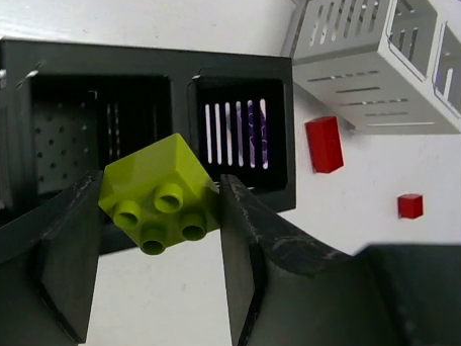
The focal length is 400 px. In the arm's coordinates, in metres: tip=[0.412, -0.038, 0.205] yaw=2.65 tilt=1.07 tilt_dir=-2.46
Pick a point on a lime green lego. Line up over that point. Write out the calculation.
Lime green lego: pixel (160, 193)
Going straight down, the gripper lands at: (162, 182)
Offset right in the picture ≈ -0.011 m
Offset up in the picture ≈ -0.003 m
Picture right, in the arm's axes = (cos(yaw), sin(yaw)) = (cos(2.65), sin(2.65)) = (-0.882, 0.472)
Picture up, in the arm's axes = (-sin(yaw), cos(yaw)) = (-0.472, -0.882)
Move = offset right × picture right + offset up × picture up = -0.011 × (-0.882, 0.472) + (-0.003) × (-0.472, -0.882) = (0.011, -0.003) m
New position = tip + move = (0.412, -0.038) + (0.011, -0.003) = (0.423, -0.041) m
Distance to move = √(0.011² + (-0.003)²) = 0.011 m
Already lined up (within 0.02 m)? 0.011 < 0.02, so yes
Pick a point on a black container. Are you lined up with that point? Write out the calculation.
Black container: pixel (145, 124)
Going straight down, the gripper lands at: (162, 182)
Offset right in the picture ≈ 0.044 m, ignoring height (the point only appears left of the landing spot because of the viewpoint)
Offset up in the picture ≈ 0.030 m
Picture right, in the arm's axes = (cos(yaw), sin(yaw)) = (cos(2.65), sin(2.65)) = (-0.882, 0.472)
Picture up, in the arm's axes = (-sin(yaw), cos(yaw)) = (-0.472, -0.882)
Move = offset right × picture right + offset up × picture up = 0.044 × (-0.882, 0.472) + 0.030 × (-0.472, -0.882) = (-0.053, -0.006) m
New position = tip + move = (0.412, -0.038) + (-0.053, -0.006) = (0.359, -0.044) m
Distance to move = √((-0.053)² + (-0.006)²) = 0.053 m
Lined up (within 0.02 m)? 0.053 ≥ 0.02, so no
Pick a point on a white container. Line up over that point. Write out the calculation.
White container: pixel (376, 42)
Going straight down, the gripper lands at: (162, 182)
Offset right in the picture ≈ 0.254 m
Offset up in the picture ≈ 0.111 m
Picture right, in the arm's axes = (cos(yaw), sin(yaw)) = (cos(2.65), sin(2.65)) = (-0.882, 0.472)
Picture up, in the arm's axes = (-sin(yaw), cos(yaw)) = (-0.472, -0.882)
Move = offset right × picture right + offset up × picture up = 0.254 × (-0.882, 0.472) + 0.111 × (-0.472, -0.882) = (-0.276, 0.022) m
New position = tip + move = (0.412, -0.038) + (-0.276, 0.022) = (0.136, -0.016) m
Distance to move = √((-0.276)² + 0.022²) = 0.277 m
Already lined up (within 0.02 m)? 0.277 ≥ 0.02, so no
